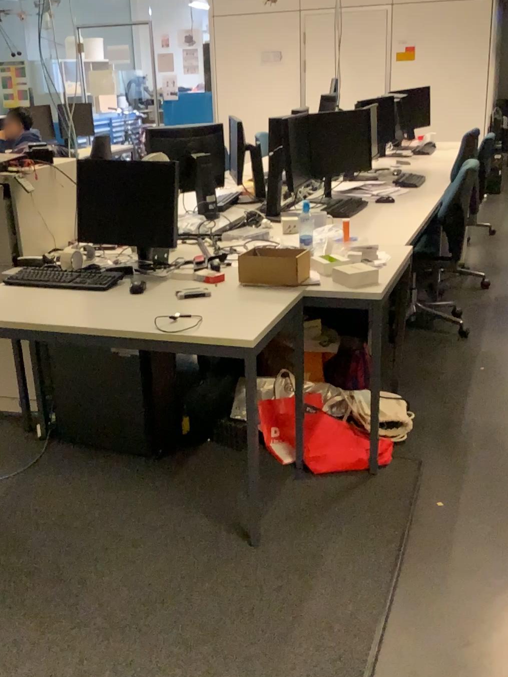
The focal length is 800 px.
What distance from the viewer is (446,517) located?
2.76m

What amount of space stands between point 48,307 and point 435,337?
2.51 meters

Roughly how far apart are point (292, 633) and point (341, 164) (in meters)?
3.14

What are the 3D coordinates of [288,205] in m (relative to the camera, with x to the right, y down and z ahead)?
(0.18, -0.70, 4.23)

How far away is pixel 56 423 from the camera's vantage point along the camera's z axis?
3.45m

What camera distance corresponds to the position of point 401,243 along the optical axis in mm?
3650

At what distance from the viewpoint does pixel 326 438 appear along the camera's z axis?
3200 mm

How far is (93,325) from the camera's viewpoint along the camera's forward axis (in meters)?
2.58

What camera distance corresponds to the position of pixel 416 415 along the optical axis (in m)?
3.57

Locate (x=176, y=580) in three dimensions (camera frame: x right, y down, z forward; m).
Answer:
(-0.24, 0.75, 2.45)

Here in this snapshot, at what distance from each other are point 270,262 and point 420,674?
1567 millimetres

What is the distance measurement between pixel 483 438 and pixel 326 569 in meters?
1.16

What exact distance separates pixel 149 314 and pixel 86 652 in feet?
3.51

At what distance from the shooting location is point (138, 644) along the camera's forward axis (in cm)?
217

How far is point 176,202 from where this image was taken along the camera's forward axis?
165 inches

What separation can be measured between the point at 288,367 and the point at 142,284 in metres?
0.64

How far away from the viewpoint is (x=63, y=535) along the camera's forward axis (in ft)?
8.86

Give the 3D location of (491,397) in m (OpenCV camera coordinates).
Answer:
(1.10, 0.27, 3.75)
